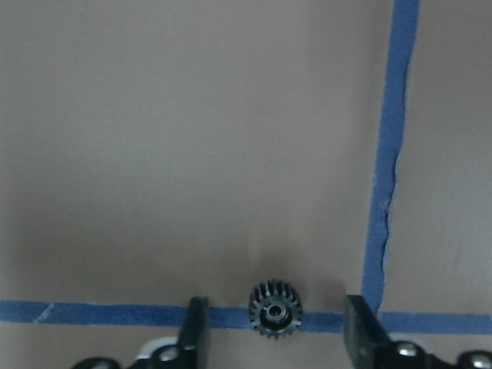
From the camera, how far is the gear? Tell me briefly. Looks like 5.9 inches.
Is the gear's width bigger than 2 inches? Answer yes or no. no
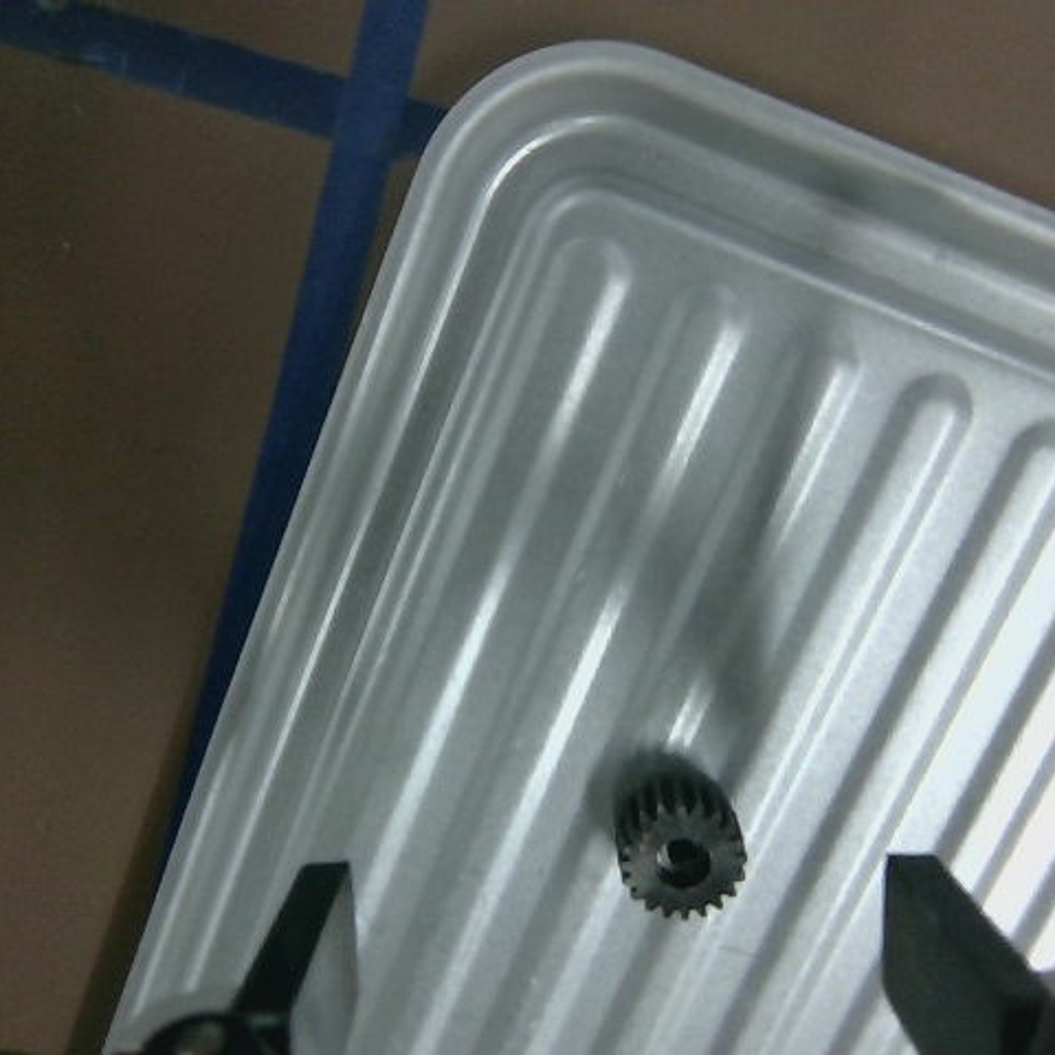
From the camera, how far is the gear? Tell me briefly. Looks like 6.7 inches.
